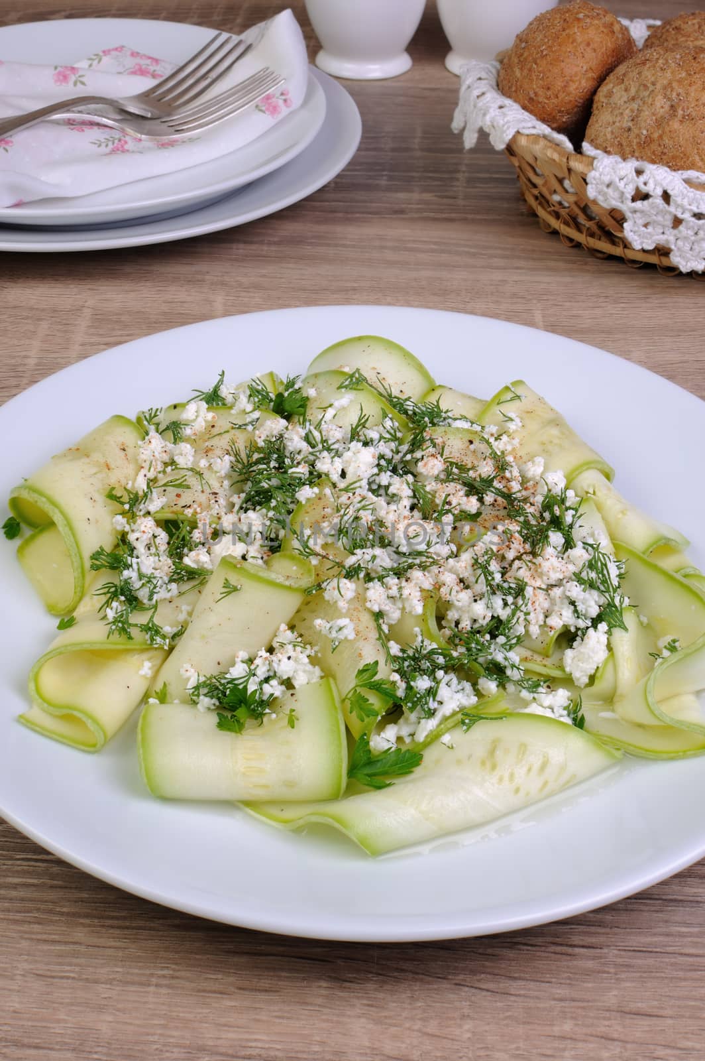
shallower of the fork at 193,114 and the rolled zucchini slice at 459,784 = rolled zucchini slice
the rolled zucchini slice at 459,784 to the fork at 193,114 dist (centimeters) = 43.3
